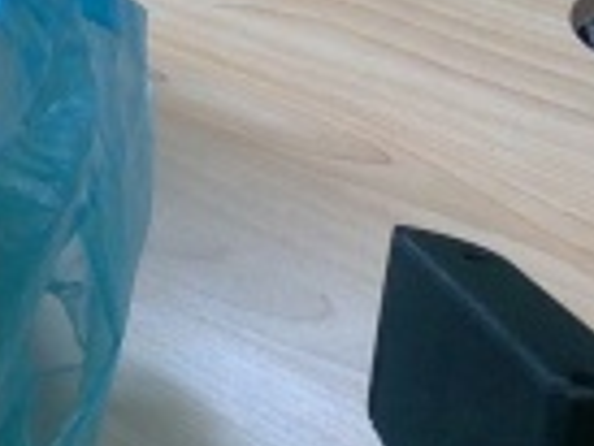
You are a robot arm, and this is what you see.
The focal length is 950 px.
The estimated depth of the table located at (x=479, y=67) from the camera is 36.4 cm.
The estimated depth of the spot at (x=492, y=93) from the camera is 35.5 cm.
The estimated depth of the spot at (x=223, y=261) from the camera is 31.5 cm.
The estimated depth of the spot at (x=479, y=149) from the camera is 33.8 cm.
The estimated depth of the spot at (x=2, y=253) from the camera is 15.1 cm.
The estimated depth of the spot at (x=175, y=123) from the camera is 35.8 cm.
